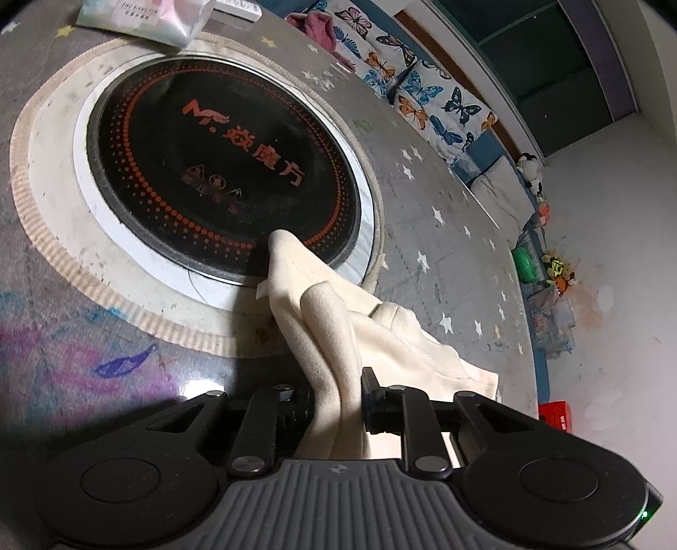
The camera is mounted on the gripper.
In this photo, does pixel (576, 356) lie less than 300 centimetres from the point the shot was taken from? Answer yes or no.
Yes.
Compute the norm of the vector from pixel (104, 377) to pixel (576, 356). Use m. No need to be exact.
2.42 metres.
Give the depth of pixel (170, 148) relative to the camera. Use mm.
164 millimetres.
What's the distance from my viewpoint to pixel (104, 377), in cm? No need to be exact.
10 centimetres.
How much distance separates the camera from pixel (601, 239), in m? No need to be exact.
1.83 metres.
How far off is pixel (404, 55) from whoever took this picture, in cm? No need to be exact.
130 centimetres.
